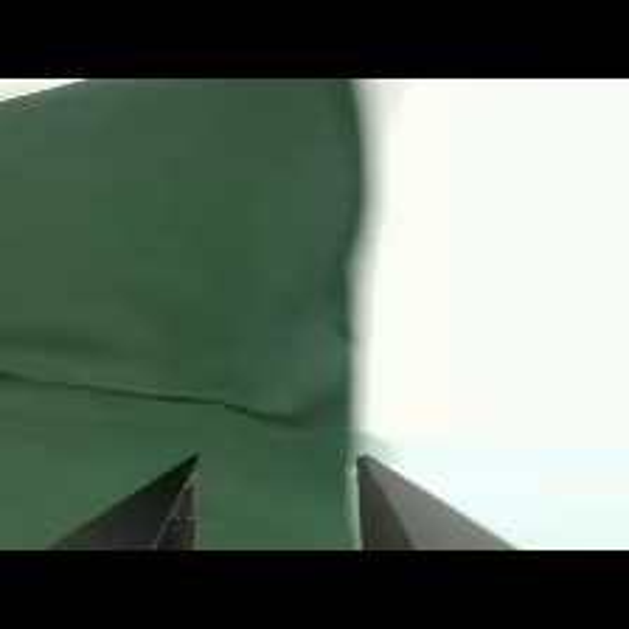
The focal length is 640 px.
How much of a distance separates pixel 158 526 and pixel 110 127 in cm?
20.3

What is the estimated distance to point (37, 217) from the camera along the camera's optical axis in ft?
1.049

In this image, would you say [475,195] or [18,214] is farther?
[18,214]

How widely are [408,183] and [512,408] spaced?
9.7 centimetres

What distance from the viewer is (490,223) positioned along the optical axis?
235 millimetres

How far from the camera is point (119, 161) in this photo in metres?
0.290

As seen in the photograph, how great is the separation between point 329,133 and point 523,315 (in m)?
0.101

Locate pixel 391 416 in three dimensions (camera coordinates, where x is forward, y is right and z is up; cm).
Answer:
(28.1, 5.2, -3.0)

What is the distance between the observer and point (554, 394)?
0.244 m

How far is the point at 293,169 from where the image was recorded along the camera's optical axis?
0.839 feet

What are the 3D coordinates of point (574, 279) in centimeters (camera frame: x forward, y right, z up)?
(22.8, 10.6, 2.5)

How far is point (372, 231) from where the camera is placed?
25.7 centimetres

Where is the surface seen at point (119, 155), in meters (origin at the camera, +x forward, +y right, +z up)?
(0.290, -0.069, 0.087)

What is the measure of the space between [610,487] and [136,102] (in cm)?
24.7

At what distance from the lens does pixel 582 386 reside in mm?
238

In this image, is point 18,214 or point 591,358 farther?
point 18,214

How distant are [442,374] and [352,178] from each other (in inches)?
3.43

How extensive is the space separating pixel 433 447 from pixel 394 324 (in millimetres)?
57

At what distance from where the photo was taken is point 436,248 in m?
0.248

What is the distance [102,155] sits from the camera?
0.294 metres
